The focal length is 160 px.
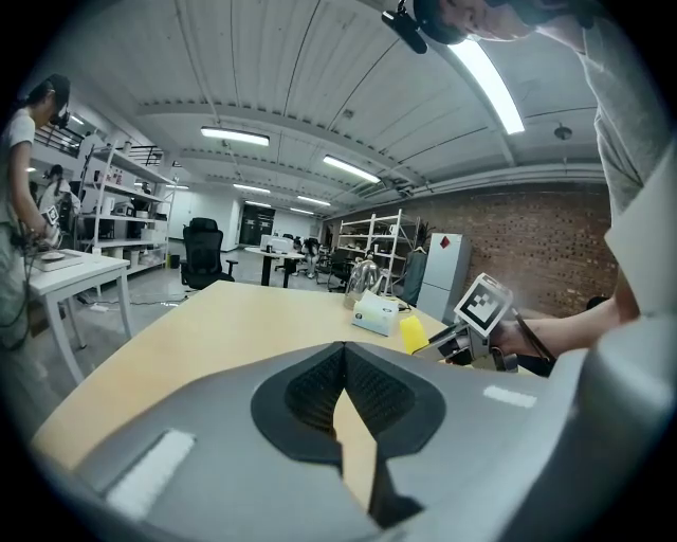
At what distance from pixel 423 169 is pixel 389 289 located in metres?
2.605

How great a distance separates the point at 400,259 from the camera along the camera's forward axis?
3607 mm

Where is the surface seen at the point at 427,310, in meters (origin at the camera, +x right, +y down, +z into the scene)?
(1.401, 0.709, 2.327)

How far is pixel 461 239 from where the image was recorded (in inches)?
76.69

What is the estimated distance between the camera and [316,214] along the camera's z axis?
5332mm

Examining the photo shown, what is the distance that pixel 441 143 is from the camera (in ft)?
5.971

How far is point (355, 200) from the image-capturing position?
502.4cm

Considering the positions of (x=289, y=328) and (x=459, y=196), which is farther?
(x=459, y=196)

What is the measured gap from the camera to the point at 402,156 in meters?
2.457

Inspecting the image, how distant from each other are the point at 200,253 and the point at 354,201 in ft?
15.097

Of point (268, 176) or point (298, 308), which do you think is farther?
point (268, 176)

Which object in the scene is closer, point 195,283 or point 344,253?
point 195,283

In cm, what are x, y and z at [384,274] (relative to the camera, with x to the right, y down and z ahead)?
(93.5, 17.1, 331.5)

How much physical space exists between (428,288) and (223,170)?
602.9 cm

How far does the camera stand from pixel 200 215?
442.6 centimetres

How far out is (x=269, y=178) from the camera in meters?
4.219

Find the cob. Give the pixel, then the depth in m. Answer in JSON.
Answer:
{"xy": [413, 333], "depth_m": 0.277}

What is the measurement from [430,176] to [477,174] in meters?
1.191
